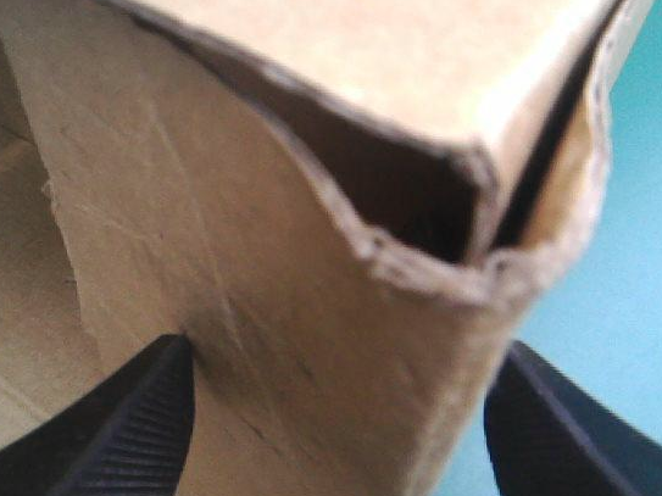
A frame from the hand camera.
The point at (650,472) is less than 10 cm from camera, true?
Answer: Yes
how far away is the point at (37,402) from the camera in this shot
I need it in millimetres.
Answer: I'd estimate 238 mm.
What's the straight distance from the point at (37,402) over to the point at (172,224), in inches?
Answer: roughly 6.7 in
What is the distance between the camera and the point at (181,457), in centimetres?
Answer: Close to 11.6 cm.
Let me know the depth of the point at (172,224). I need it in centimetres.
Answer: The point at (172,224) sits about 10.5 cm away.
